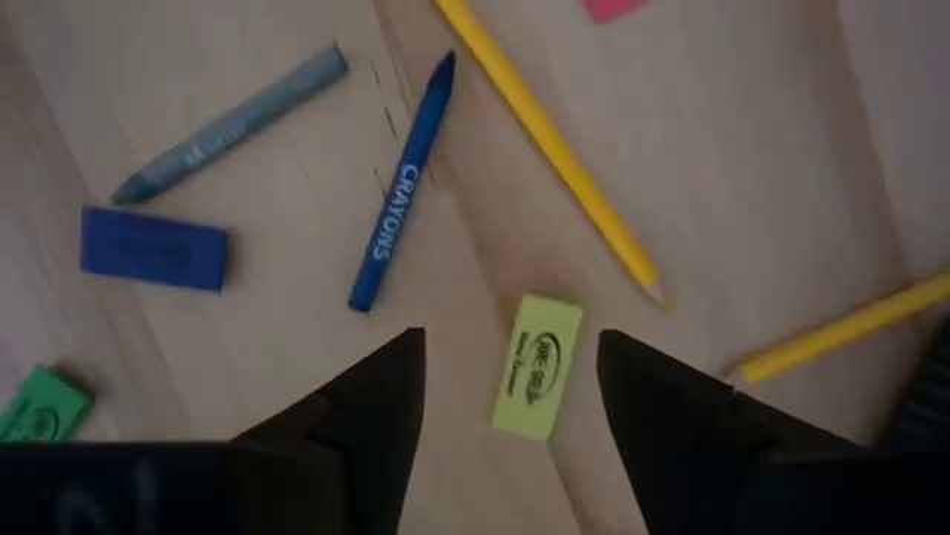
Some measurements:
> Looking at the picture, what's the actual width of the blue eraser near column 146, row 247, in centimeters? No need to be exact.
~2 centimeters
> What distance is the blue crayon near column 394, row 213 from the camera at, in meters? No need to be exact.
~0.15 meters
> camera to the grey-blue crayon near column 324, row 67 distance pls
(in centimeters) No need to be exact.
~15 centimeters
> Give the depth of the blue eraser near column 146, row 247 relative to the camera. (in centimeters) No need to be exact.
~15 centimeters
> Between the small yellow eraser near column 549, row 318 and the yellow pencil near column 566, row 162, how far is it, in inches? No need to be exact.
~2 inches
